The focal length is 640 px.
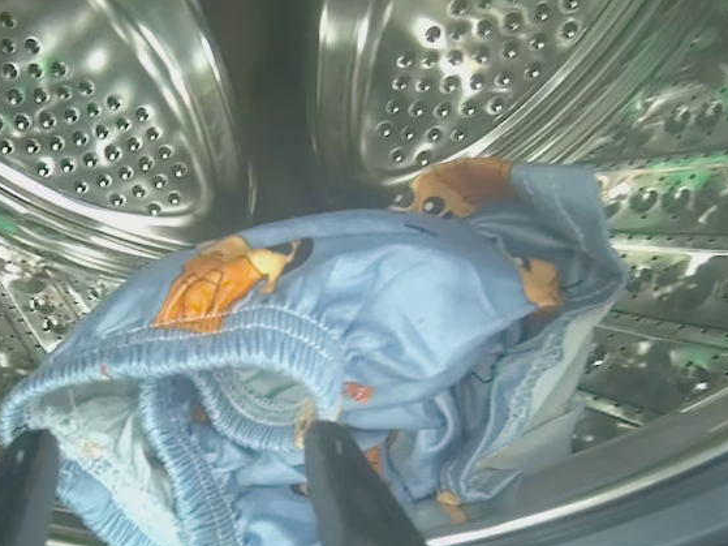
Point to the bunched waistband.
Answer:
(181, 353)

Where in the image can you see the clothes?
[408, 305]

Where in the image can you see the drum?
(20, 69)

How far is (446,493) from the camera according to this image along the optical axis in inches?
6.83

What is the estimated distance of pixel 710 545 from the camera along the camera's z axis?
0.151 meters

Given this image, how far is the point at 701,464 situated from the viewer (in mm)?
159

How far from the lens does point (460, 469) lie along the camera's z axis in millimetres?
171
